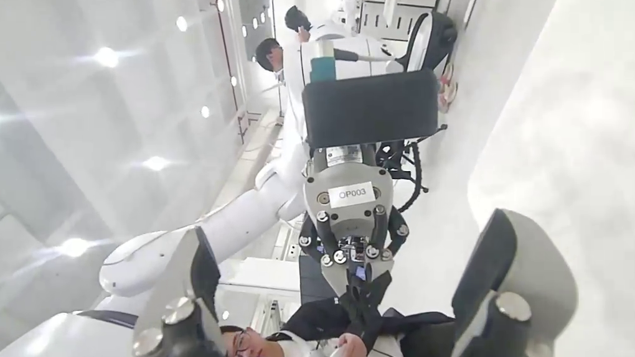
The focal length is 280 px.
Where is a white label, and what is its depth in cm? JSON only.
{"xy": [352, 194], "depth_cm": 22.0}
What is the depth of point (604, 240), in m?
0.255
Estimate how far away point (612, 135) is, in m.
0.259
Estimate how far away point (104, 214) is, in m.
4.252
